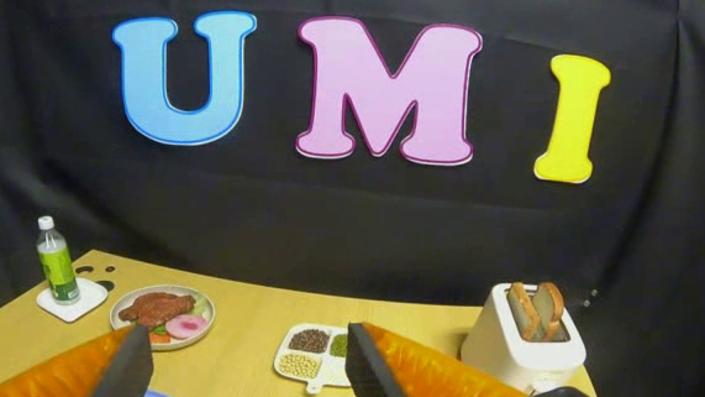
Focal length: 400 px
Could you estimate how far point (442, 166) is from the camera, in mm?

Roughly 819 mm.

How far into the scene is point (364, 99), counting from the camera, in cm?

Depth: 77.8 cm.

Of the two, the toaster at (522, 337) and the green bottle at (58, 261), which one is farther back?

The green bottle, by depth.

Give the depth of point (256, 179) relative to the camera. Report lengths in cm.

It's roughly 84.8 cm from the lens.

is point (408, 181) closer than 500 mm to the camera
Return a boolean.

false

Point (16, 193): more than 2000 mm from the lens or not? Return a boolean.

false

